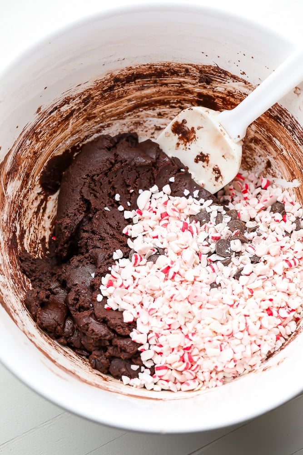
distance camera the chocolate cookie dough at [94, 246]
That's 383 mm.

